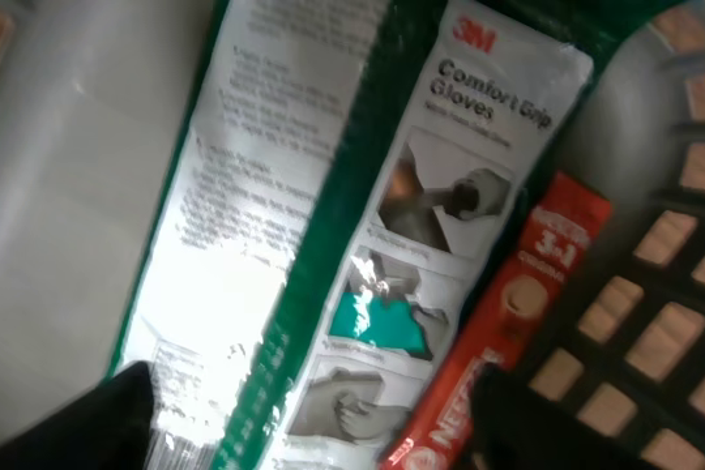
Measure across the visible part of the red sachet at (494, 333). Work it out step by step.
Actual size ≈ 2.7 cm
Endpoints: (470, 318), (523, 352)
Size in the image = √((523 - 470)² + (352 - 318)²) = 63 px
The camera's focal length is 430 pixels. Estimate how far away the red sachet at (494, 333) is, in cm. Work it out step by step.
Depth = focal length · actual size / size in the image = 430 · 2.7 / 63 = 18.4 cm
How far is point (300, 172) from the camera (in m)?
0.159
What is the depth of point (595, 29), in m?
0.150
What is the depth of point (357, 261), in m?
0.167
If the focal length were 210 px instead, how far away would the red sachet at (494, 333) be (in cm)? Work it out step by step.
Depth = focal length · actual size / size in the image = 210 · 2.7 / 63 = 9.0 cm
